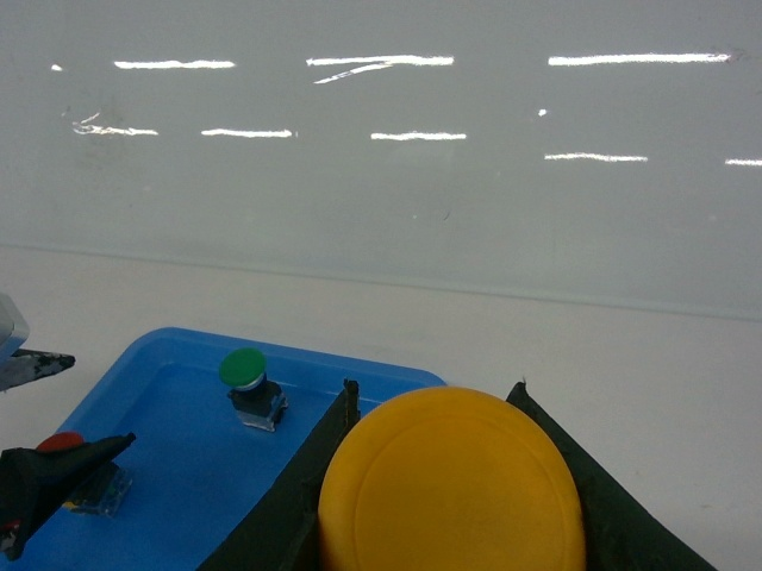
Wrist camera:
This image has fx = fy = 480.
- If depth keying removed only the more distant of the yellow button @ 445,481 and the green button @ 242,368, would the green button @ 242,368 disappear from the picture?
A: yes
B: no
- A
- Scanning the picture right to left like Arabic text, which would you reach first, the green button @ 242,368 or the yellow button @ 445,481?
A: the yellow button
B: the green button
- A
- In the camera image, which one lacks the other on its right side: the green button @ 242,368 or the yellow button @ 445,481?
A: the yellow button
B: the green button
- A
